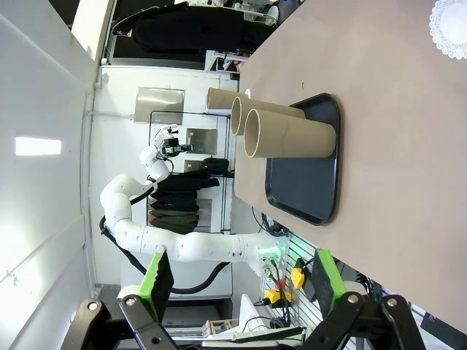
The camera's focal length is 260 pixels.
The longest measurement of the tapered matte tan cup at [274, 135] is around 17.0cm.
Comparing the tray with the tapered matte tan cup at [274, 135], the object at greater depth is the tray.
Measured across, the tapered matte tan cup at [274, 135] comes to 7.3cm.
